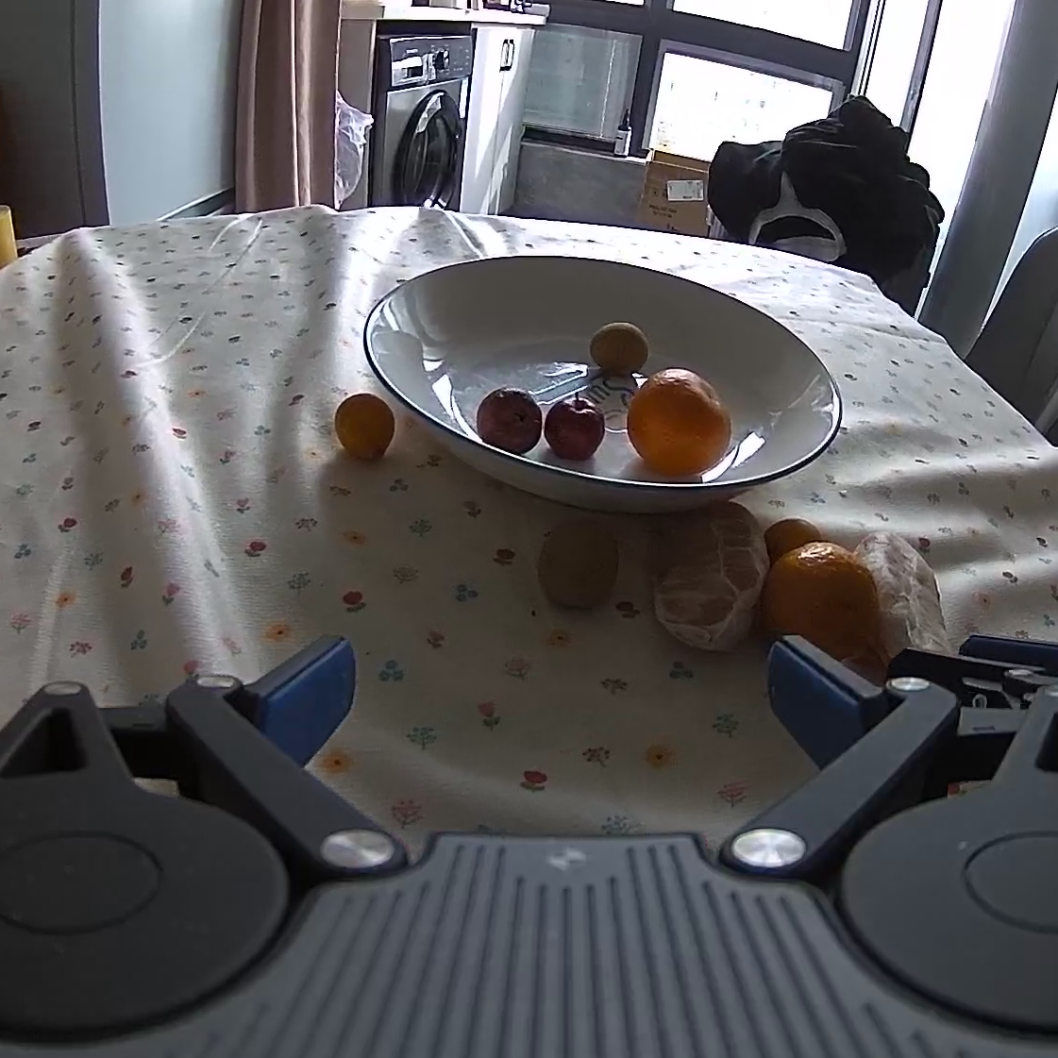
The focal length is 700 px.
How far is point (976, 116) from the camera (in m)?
1.224
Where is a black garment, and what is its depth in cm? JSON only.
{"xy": [846, 164], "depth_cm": 111.3}
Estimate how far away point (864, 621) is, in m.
0.208
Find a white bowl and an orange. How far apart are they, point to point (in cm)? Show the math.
White bowl: pixel (468, 330), depth ~ 34.2 cm
Orange: pixel (678, 420), depth ~ 26.3 cm
Difference across the image ~ 10.4 cm
Depth difference = 34.2 - 26.3 = 7.9 cm
Straight-line distance = sqrt(difference across the image**2 + depth difference**2) = sqrt(10.4**2 + 7.9**2) = 13.1 cm
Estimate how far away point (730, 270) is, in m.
0.530
